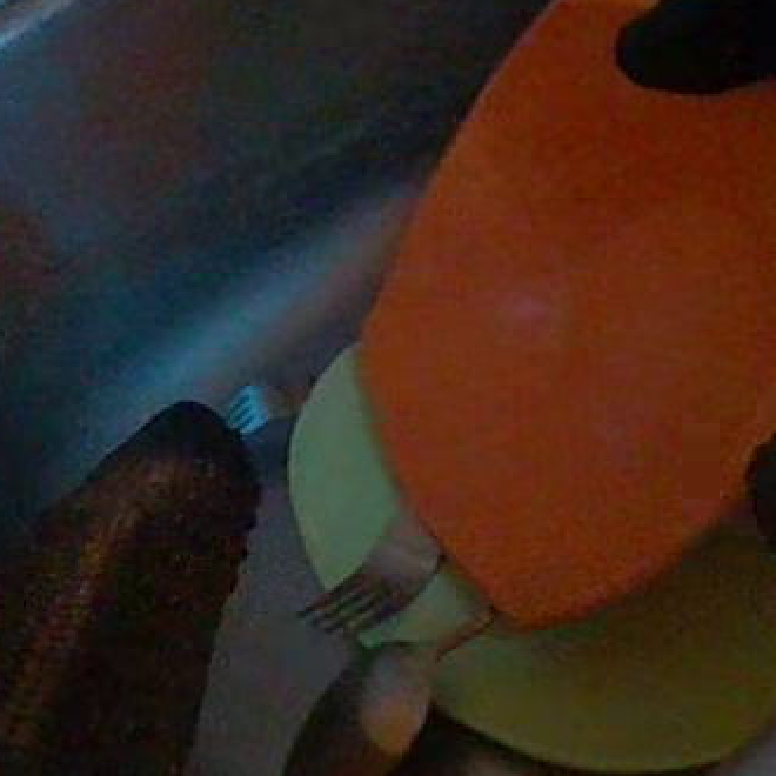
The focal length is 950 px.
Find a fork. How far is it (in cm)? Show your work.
Position in the image: (400, 563)
Endpoints: (331, 631), (428, 532)
Apparent span = √((428 - 331)² + (631 - 532)²) = 139 px
Physical span ≈ 4.9 cm
Distance from the camera = focal length × physical span / apparent span = 950 × 4.9 / 139 = 33.5 cm
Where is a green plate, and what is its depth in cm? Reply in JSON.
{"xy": [605, 708], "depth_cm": 29.0}
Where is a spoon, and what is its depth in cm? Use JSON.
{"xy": [358, 732], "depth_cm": 30.0}
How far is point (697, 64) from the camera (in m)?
0.248
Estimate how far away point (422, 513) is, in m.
0.337
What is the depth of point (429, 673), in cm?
30.9
